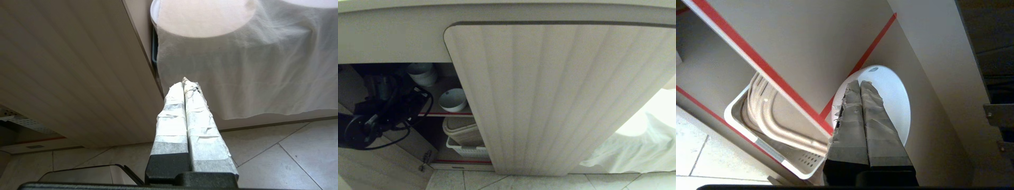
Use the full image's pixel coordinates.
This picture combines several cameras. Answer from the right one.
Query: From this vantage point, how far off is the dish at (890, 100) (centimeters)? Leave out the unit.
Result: 23.4
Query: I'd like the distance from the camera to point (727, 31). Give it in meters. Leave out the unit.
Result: 0.161
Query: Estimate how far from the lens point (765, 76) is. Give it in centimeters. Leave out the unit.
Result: 18.6
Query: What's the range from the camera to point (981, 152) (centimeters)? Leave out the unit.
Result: 49.8
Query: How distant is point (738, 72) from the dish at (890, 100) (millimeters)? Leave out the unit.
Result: 489
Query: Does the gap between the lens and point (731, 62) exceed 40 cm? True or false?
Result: true
